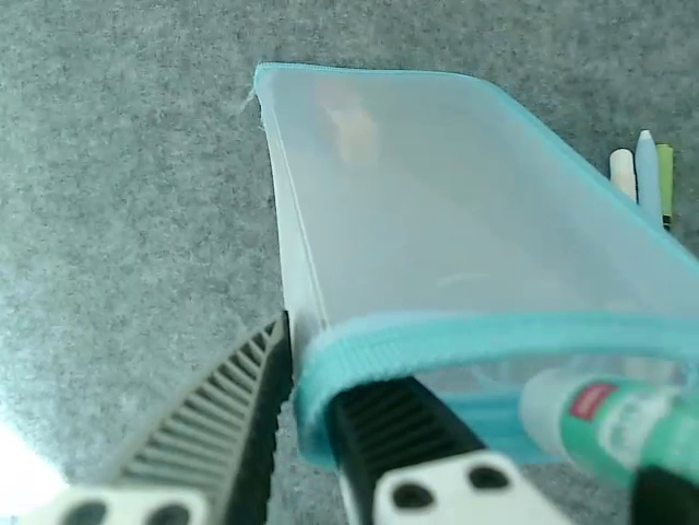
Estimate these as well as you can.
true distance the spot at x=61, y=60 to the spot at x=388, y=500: 28 centimetres
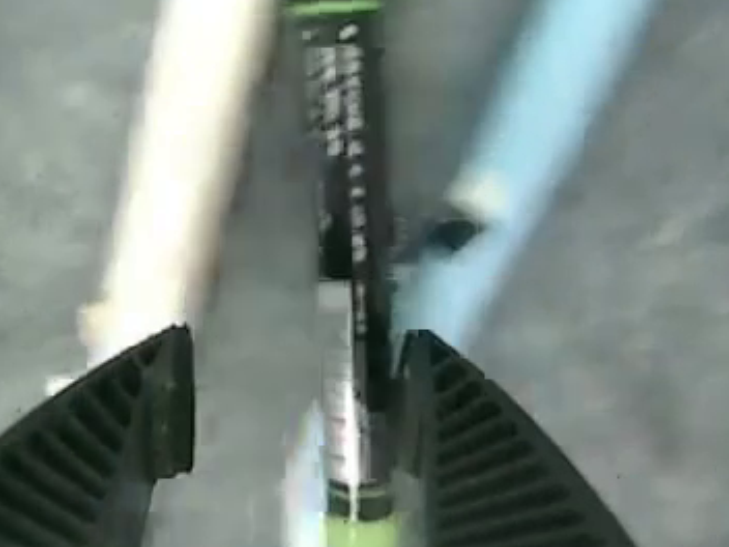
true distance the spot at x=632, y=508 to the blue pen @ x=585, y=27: 8 centimetres
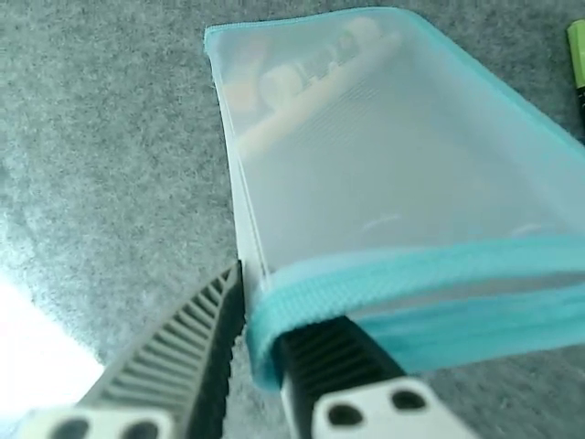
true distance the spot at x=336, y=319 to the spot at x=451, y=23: 21 centimetres
